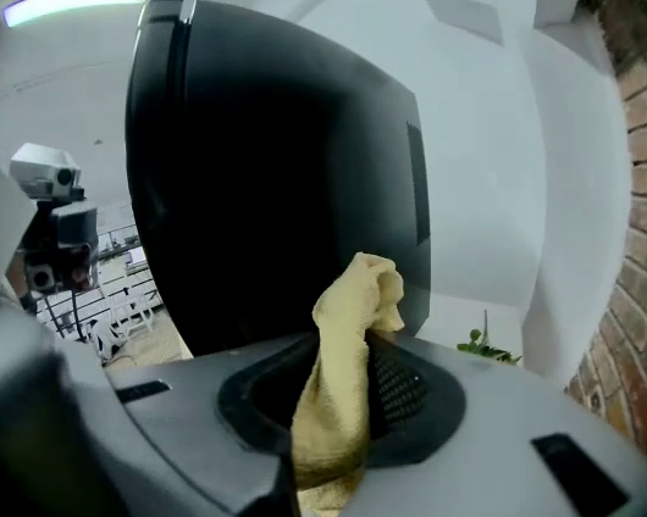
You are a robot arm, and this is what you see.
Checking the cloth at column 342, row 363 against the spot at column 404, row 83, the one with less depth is the cloth at column 342, row 363.
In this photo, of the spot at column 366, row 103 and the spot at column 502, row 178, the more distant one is the spot at column 502, row 178.
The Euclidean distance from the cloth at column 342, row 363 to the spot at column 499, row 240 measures 584 mm.
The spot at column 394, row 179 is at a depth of 218 mm.
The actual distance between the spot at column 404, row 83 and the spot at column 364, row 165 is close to 582 mm.
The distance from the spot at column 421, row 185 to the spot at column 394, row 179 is 97 mm.
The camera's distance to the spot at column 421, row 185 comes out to 275 mm.
